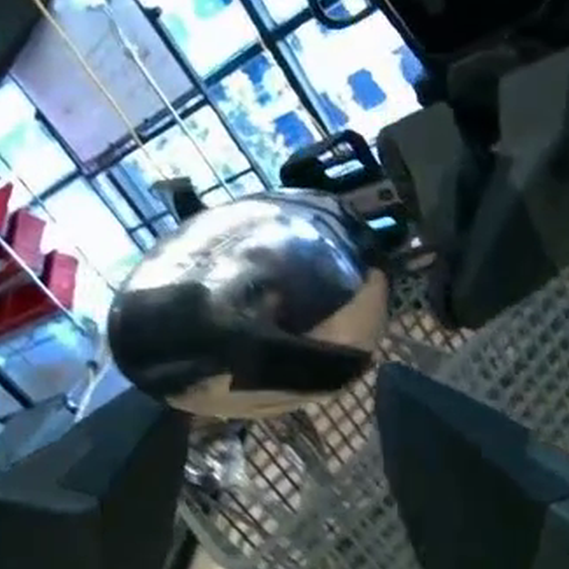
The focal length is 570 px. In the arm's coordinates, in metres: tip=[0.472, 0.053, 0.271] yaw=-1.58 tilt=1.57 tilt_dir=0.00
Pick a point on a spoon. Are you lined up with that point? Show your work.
Spoon: at (247, 310)
Going straight down, the gripper lands at: (287, 387)
Gap right in the image ~ 0.006 m, ignoring height (the point only appears left of the landing spot because of the viewpoint)
Gap up in the image ~ -0.015 m, ignoring height (the point only appears above the landing spot because of the viewpoint)
Image right, in the arm's axes = (cos(yaw), sin(yaw)) = (cos(-1.58), sin(-1.58)) = (-0.009, -1.000)
Image up, in the arm's axes = (-sin(yaw), cos(yaw)) = (1.000, -0.009)
Move = gap right * image right + gap up * image up = 0.006 * (-0.009, -1.000) + (-0.015) * (1.000, -0.009) = (-0.015, -0.006) m
New position = tip + move = (0.472, 0.053) + (-0.015, -0.006) = (0.457, 0.047) m
Distance to move = sqrt((-0.015)**2 + (-0.006)**2) = 0.016 m
Lined up (within 0.02 m)? 0.016 < 0.02, so yes
